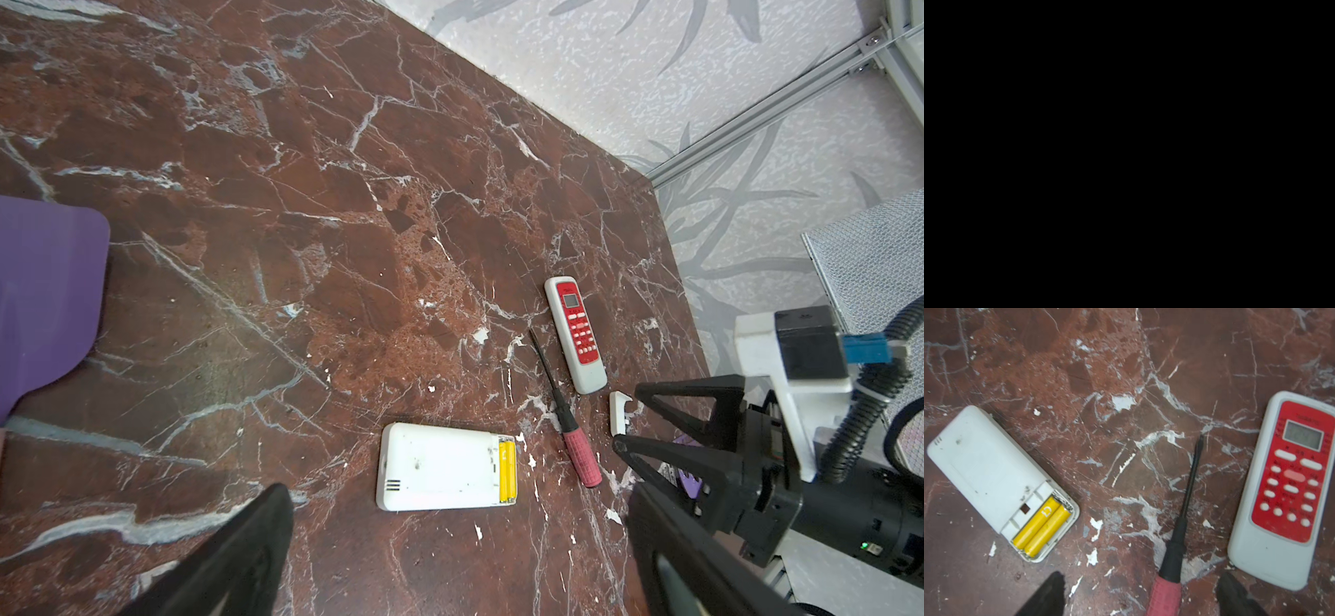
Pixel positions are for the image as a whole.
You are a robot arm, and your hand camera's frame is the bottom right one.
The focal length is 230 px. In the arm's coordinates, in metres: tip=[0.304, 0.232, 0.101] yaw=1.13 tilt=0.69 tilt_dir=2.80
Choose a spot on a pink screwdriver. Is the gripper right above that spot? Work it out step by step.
Pink screwdriver: pixel (1164, 609)
Where the gripper would land: (1144, 546)
Gap right in the picture ≈ 0.013 m
Gap up in the picture ≈ -0.036 m
Picture right, in the arm's axes = (cos(yaw), sin(yaw)) = (cos(1.13), sin(1.13)) = (0.427, 0.904)
Picture up, in the arm's axes = (-sin(yaw), cos(yaw)) = (-0.904, 0.427)
Move = gap right * picture right + gap up * picture up = 0.013 * (0.427, 0.904) + (-0.036) * (-0.904, 0.427) = (0.038, -0.004) m
Goal = tip + move = (0.304, 0.232) + (0.038, -0.004) = (0.342, 0.228) m
Length of the move = sqrt(0.038^2 + (-0.004)^2) = 0.038 m
Lined up (within 0.02 m)? 0.038 >= 0.02, so no
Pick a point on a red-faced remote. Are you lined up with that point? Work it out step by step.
Red-faced remote: pixel (1285, 490)
Where the gripper would land: (1144, 546)
Gap right in the picture ≈ 0.104 m
Gap up in the picture ≈ 0.039 m
Picture right, in the arm's axes = (cos(yaw), sin(yaw)) = (cos(1.13), sin(1.13)) = (0.427, 0.904)
Picture up, in the arm's axes = (-sin(yaw), cos(yaw)) = (-0.904, 0.427)
Move = gap right * picture right + gap up * picture up = 0.104 * (0.427, 0.904) + 0.039 * (-0.904, 0.427) = (0.009, 0.111) m
Goal = tip + move = (0.304, 0.232) + (0.009, 0.111) = (0.313, 0.343) m
Length of the move = sqrt(0.009^2 + 0.111^2) = 0.111 m
Lined up (within 0.02 m)? 0.111 >= 0.02, so no
